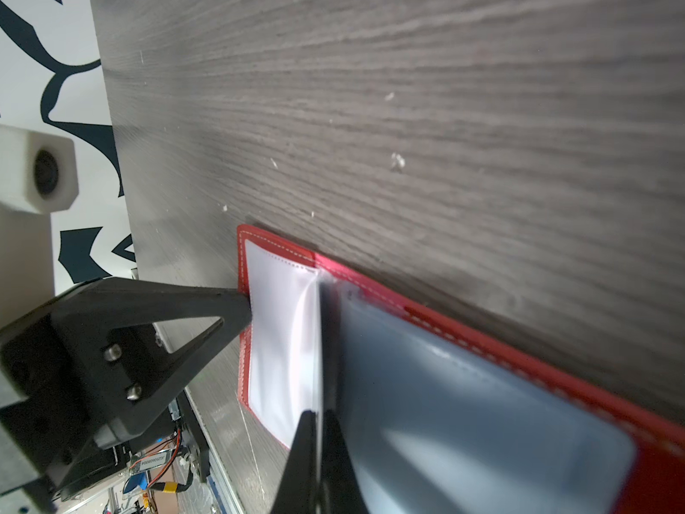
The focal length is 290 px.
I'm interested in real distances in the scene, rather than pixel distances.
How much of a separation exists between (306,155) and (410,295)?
5.7cm

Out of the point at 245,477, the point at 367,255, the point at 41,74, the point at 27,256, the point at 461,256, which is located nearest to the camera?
the point at 461,256

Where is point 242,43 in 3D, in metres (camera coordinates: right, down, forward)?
(-0.041, -0.082, 0.115)

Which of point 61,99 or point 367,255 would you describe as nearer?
point 367,255

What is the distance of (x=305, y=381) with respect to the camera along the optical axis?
0.402 ft

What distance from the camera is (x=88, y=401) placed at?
0.117 metres

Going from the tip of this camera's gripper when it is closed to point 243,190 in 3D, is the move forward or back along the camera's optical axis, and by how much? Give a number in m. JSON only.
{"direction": "forward", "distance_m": 0.046}

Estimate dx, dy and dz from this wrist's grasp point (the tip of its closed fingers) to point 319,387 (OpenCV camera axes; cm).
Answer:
(-0.2, -0.5, 1.5)

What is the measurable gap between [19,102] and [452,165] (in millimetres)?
627

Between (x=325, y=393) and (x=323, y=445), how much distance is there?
0.113 feet

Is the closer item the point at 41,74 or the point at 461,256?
the point at 461,256

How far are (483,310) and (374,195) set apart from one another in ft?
0.127

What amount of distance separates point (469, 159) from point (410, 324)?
41mm

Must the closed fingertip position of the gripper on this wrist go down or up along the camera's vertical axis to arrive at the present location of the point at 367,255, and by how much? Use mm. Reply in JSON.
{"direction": "up", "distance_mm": 52}

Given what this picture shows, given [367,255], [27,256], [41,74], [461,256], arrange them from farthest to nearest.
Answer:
[41,74], [27,256], [367,255], [461,256]

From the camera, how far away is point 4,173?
0.098m

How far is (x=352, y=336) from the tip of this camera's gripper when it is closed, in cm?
2.9

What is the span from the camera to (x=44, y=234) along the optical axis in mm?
122

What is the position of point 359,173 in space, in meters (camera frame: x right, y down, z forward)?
(0.004, -0.023, 0.084)

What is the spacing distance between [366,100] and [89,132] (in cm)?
58.7

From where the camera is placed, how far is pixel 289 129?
0.104 m

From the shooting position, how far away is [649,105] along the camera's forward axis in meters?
0.045

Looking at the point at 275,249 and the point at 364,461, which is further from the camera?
the point at 275,249

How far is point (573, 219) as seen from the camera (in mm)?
53

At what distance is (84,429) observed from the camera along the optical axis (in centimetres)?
11.8

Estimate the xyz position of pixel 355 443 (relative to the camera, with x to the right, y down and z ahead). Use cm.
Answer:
(0.4, 6.2, 10.3)

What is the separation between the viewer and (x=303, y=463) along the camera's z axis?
0.231 ft
